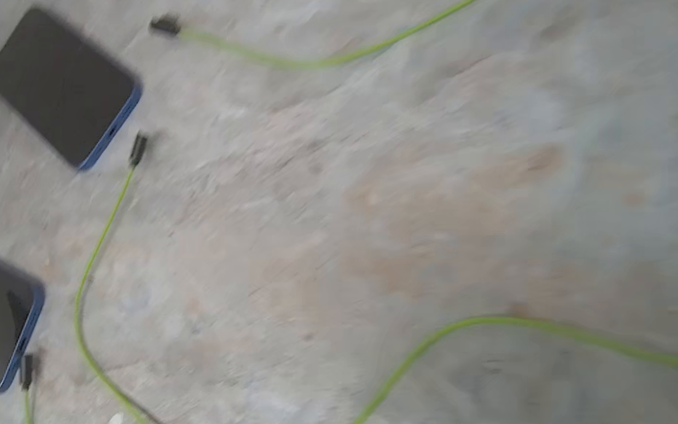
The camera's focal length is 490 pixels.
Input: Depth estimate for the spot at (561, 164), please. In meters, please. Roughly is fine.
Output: 0.24 meters.
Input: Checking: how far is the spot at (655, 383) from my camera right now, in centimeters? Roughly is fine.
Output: 20 centimeters.
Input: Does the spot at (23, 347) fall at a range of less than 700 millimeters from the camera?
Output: Yes.
